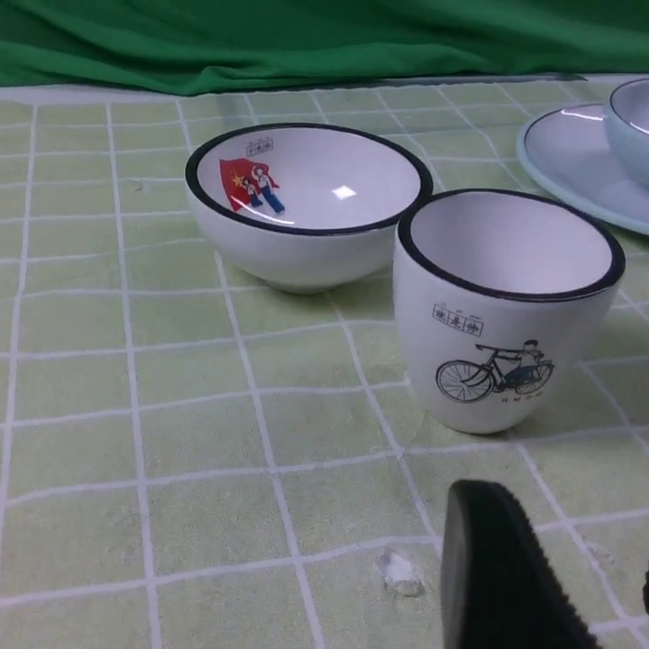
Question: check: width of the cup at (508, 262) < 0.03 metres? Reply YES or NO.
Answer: NO

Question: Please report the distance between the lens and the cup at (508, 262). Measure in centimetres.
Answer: 32.2

